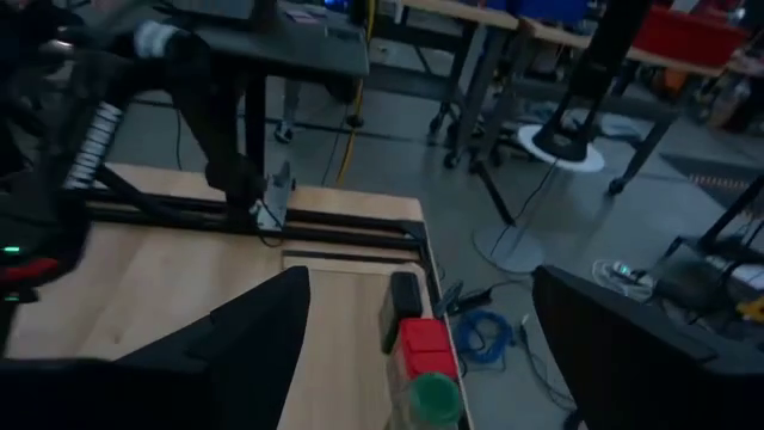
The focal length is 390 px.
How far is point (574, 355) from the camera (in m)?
0.088
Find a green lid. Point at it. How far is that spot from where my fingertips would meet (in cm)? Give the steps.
Where the fingertips would meet: at (424, 283), depth ≈ 10.9 cm
Green lid: at (436, 401), depth ≈ 31.0 cm
Forward = object depth − fingertip depth = 31.0 − 10.9 = 20.1 cm
Right of the fingertips ≈ 2.9 cm
Down from the fingertips ≈ 13.0 cm
Straight-line distance = √(forward² + right² + down²) = √(20.1² + 2.9² + 13.0²) = 24.1 cm
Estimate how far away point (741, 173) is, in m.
3.691
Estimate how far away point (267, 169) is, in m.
2.258
